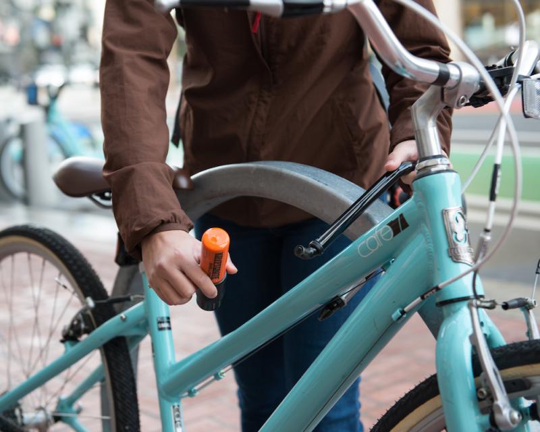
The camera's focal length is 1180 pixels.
Please verify whether the lens is less than 4m from the bicycle saddle at pixel x=93, y=179. True or false?
=> True
Estimate the distance between the camera and the frame sticker at pixel x=457, y=235.
=> 1.60m, roughly.
Which has the larger distance to the camera, the point at x=147, y=84 or the point at x=262, y=239?
=> The point at x=262, y=239 is more distant.
Please report the distance between the lens and the point at x=272, y=125.
=> Looks like 2.08m.
what is distance between the frame sticker at pixel x=457, y=235 and the bicycle saddle at pixel x=93, y=179
=> Somewhere around 0.87m.
